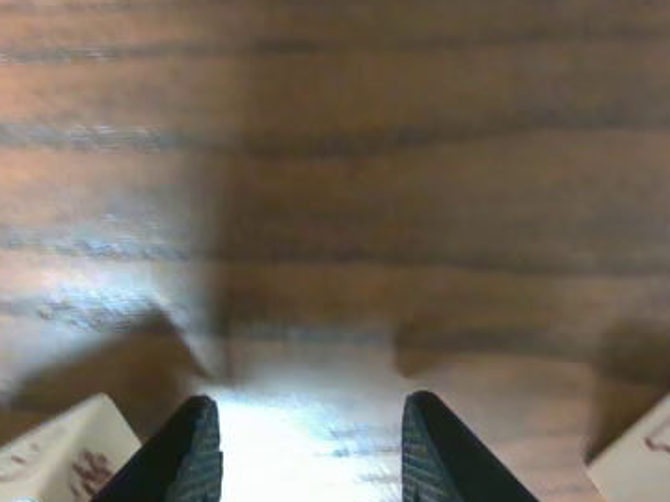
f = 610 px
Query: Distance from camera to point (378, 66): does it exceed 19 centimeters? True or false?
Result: false
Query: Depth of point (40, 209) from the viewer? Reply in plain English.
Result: It's about 9.9 centimeters away.
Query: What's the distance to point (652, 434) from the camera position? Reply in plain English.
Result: Point (652, 434) sits about 10.6 centimeters away.
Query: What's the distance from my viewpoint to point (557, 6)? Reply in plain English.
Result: Close to 9.6 centimeters.
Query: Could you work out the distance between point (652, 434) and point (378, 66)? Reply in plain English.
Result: That's roughly 7.7 centimeters.
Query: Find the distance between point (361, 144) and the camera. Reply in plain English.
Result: Looks like 9.9 centimeters.
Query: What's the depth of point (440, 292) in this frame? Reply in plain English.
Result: About 10.6 centimeters from the camera.
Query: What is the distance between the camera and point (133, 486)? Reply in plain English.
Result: 6.6 centimeters from the camera.
